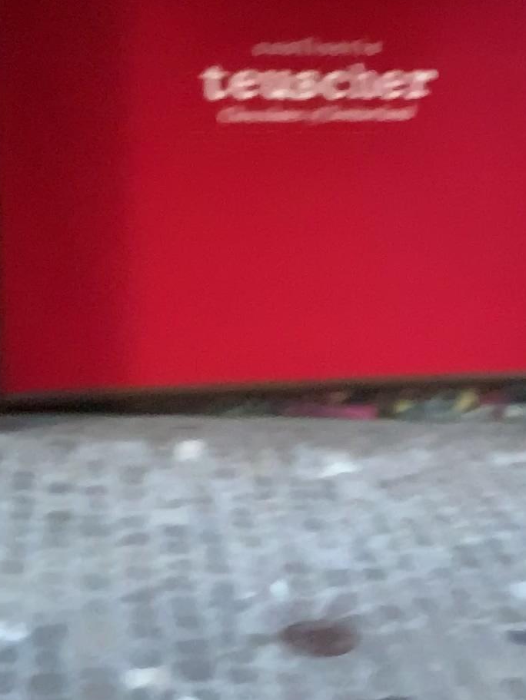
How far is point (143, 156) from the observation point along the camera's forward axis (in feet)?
14.3

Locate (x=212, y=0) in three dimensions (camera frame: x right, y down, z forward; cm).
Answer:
(-18, -123, 427)

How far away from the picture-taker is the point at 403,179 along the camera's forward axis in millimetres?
4538

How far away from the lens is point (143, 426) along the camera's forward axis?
174 inches

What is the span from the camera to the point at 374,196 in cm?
453

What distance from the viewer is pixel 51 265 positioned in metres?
4.36

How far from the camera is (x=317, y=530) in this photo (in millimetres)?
3676

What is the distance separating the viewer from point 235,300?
14.8 ft

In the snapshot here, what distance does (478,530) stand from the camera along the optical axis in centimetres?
377

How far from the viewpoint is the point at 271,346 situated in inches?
181

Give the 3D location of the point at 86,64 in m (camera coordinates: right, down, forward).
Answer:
(-0.62, -1.00, 4.24)

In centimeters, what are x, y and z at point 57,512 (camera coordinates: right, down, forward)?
(-59, 47, 361)
